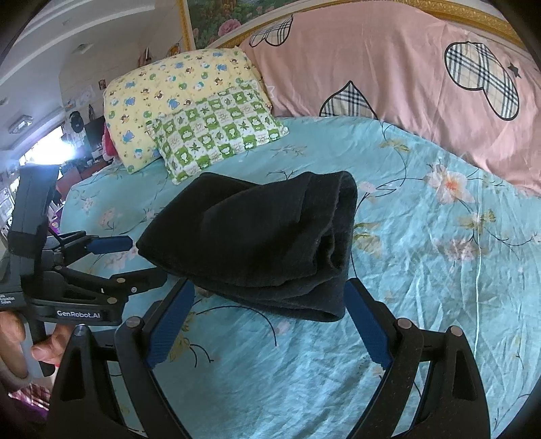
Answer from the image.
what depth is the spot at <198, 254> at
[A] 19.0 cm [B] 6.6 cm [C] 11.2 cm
A
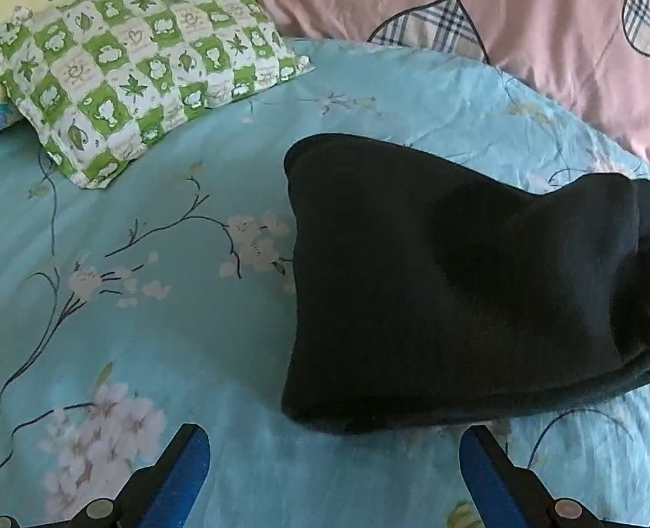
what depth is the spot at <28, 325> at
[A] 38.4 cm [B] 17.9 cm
B
